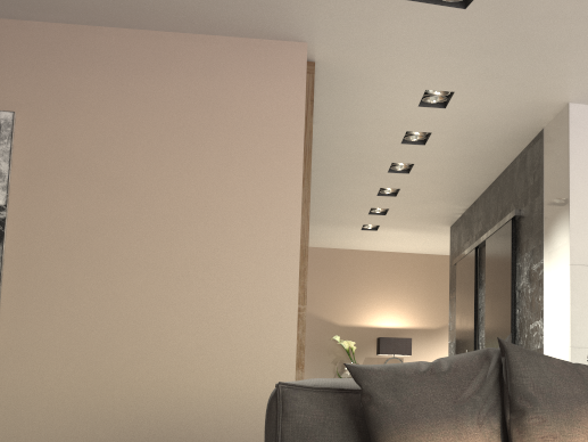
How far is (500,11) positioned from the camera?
4.80 meters

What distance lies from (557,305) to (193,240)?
2373mm

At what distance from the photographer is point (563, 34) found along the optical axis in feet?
16.5

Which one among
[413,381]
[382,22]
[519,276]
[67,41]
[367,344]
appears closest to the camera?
[413,381]

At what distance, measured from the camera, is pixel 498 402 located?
2637 millimetres

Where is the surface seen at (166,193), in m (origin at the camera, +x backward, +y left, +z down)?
(-5.30, 0.62, -0.14)

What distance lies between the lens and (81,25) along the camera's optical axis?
5.45 m

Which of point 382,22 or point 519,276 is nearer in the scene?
point 382,22

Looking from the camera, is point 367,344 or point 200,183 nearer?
point 200,183

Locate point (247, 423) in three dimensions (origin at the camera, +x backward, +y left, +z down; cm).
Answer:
(-510, 22, 100)

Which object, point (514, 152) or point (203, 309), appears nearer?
point (203, 309)

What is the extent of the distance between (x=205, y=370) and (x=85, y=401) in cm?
57

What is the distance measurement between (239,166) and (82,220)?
0.80 m

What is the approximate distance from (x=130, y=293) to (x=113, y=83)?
3.50 ft

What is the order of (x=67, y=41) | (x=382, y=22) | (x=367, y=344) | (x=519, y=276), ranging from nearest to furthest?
(x=382, y=22), (x=67, y=41), (x=519, y=276), (x=367, y=344)

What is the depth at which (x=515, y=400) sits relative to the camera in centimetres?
257

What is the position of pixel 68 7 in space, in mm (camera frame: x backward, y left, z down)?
(-5218, 1054, -1027)

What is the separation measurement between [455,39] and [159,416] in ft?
7.90

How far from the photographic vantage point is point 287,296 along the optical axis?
17.1 ft

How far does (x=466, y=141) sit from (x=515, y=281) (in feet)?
3.71

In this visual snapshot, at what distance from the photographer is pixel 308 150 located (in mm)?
5623

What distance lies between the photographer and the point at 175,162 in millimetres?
5324

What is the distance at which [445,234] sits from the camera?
442 inches
